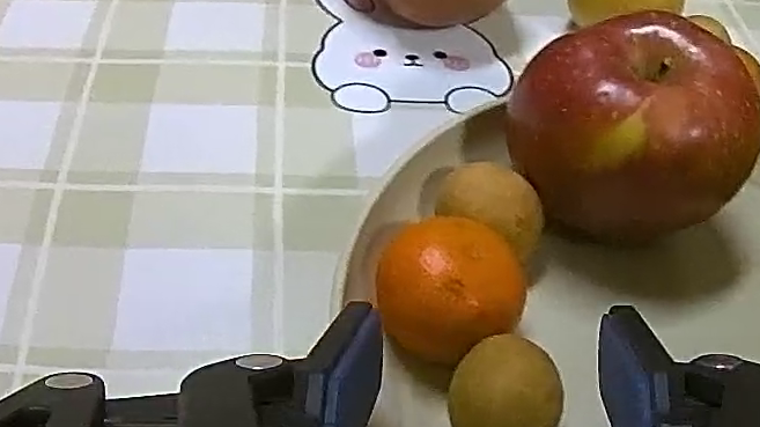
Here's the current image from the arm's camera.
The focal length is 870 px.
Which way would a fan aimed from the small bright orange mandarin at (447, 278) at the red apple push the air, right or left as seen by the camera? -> Right.
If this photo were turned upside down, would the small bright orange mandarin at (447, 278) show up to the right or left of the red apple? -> Right.
